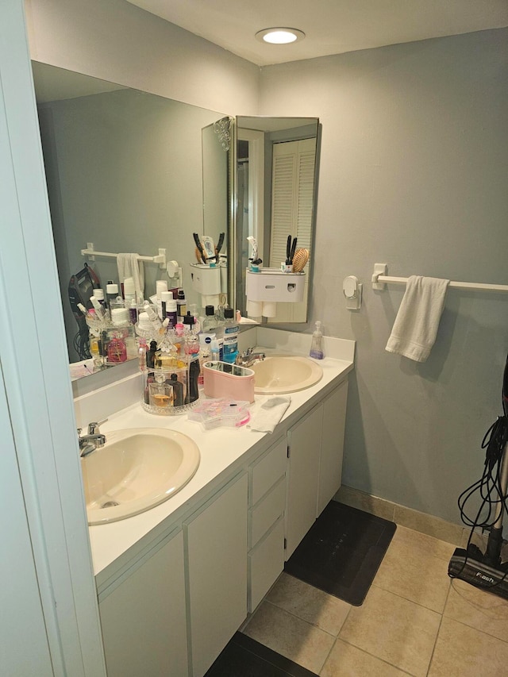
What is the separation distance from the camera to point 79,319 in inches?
55.4

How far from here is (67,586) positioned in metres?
0.71

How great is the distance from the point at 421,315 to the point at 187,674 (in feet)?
4.92

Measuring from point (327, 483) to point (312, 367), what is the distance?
1.89ft

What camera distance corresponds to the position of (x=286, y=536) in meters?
1.75

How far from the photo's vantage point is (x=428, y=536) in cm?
212

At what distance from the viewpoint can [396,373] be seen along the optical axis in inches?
80.3

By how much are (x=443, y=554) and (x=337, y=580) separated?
0.54m

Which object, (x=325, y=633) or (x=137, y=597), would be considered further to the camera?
(x=325, y=633)

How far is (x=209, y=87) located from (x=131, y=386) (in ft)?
4.08

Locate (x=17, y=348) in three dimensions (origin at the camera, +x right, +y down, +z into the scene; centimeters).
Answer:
(-31, 1, 57)

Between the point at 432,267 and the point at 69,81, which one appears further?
the point at 432,267

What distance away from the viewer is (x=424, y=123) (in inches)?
69.1

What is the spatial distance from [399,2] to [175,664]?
2060 mm

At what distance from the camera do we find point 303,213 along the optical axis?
6.78ft

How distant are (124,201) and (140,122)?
0.94ft

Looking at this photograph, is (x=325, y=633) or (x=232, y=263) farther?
(x=232, y=263)

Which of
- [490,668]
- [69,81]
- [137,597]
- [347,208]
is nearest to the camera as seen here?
[137,597]

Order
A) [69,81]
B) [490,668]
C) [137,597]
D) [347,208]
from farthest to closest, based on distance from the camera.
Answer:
[347,208] → [490,668] → [69,81] → [137,597]

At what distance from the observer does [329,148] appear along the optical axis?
1.97 metres

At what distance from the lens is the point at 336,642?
1.62 meters

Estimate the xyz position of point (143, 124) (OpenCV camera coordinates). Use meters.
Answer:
(-0.39, -0.75, 1.53)

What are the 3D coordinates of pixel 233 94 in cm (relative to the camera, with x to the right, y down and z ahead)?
(-9, -108, 192)
